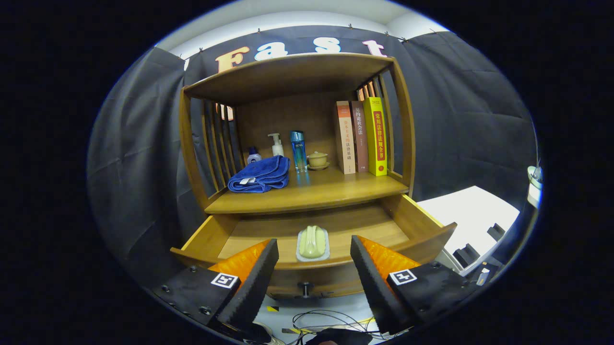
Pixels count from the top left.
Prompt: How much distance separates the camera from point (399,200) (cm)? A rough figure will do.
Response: 37 centimeters.

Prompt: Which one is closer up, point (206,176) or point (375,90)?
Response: Point (375,90).

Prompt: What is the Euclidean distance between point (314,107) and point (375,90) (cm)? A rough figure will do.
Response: 29 centimeters.

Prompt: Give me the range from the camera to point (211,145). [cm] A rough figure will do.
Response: 46 centimeters.

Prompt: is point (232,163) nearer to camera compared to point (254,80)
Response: Nope.

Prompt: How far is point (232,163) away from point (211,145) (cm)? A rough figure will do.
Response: 14 centimeters.

